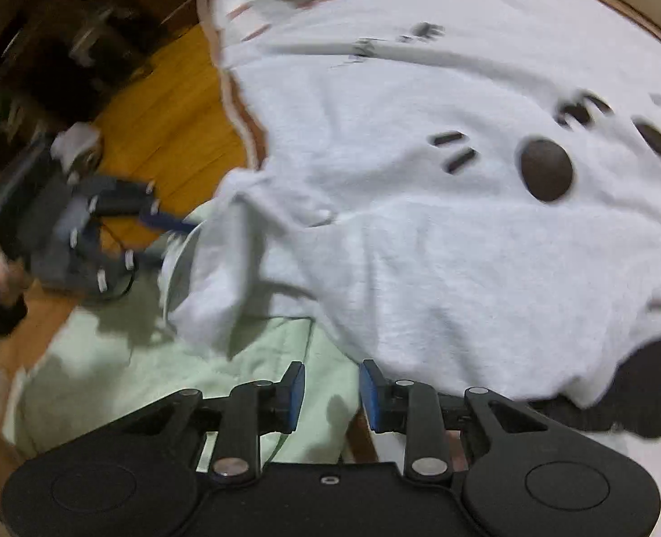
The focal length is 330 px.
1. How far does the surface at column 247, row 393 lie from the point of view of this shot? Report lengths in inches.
roughly 3.5 inches
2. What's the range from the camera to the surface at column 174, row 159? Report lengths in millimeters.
roughly 449 millimeters
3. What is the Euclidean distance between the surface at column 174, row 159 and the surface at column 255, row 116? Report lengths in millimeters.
roughly 162 millimeters
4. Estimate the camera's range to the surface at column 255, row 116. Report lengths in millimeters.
roughly 375 millimeters
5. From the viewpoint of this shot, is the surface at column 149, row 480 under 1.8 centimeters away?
no
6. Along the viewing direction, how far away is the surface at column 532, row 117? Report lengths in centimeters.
roughly 22.0 centimeters
